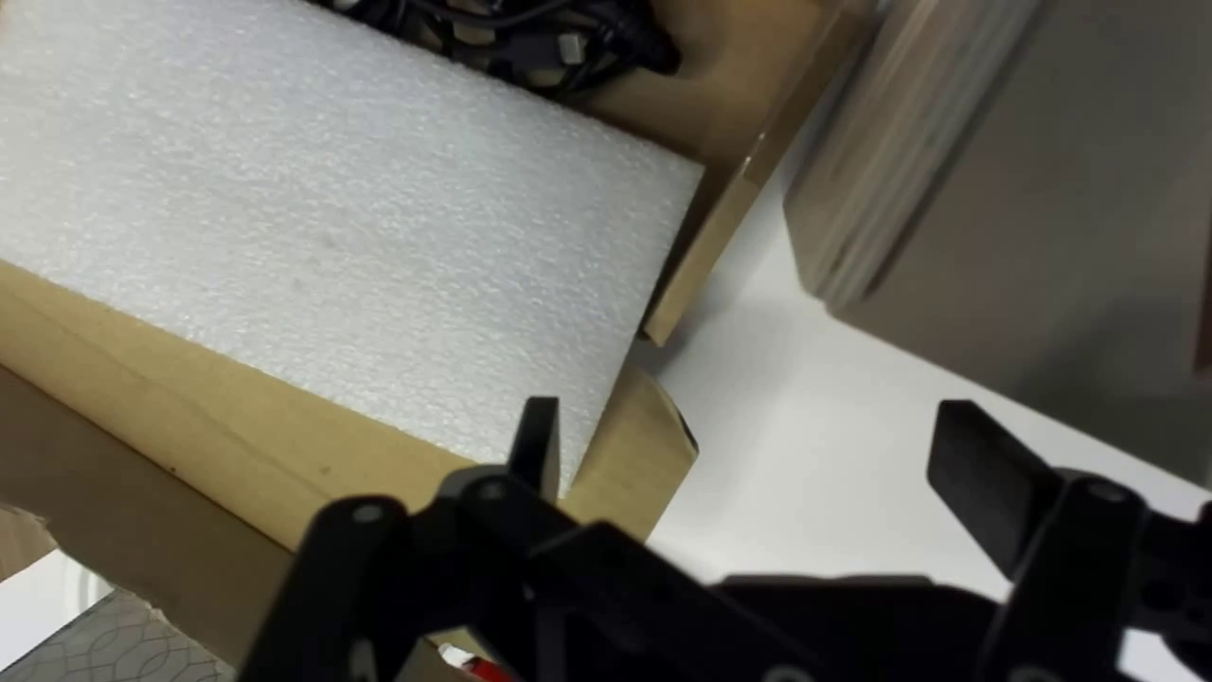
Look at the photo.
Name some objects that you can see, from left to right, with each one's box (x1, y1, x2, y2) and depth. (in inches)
1. white foam sheet: [0, 0, 702, 487]; 8.5 in
2. brown cardboard box: [0, 0, 864, 662]; 9.0 in
3. black cable: [419, 12, 462, 59]; 9.0 in
4. black cable: [529, 49, 605, 99]; 8.9 in

